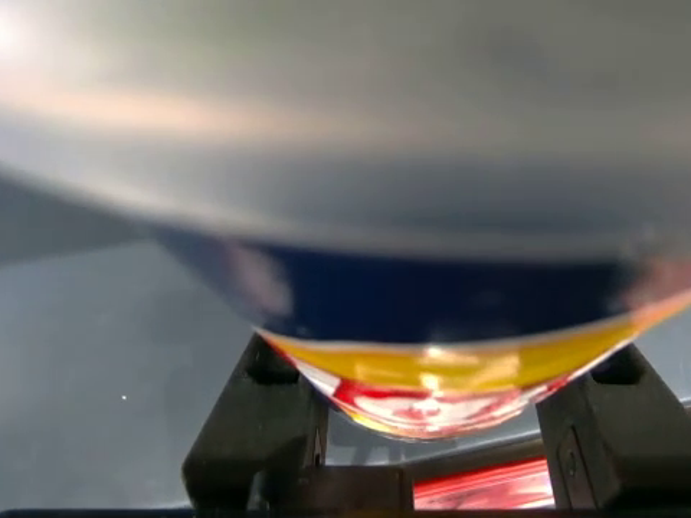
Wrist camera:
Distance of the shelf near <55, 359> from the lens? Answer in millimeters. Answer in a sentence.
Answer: The photo places the shelf near <55, 359> at a depth of 214 mm.
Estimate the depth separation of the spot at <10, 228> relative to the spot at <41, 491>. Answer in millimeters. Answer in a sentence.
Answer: The camera's distance to the spot at <10, 228> is greater than its distance to the spot at <41, 491> by 47 mm.
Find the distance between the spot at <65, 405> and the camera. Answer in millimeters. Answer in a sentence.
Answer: The estimated depth of the spot at <65, 405> from the camera is 207 mm.
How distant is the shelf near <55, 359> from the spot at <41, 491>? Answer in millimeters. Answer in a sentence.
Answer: The real-world distance between the spot at <41, 491> and the shelf near <55, 359> is approximately 53 mm.
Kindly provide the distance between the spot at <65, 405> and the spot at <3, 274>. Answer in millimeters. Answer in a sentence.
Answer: The spot at <65, 405> and the spot at <3, 274> sit about 73 mm from each other.
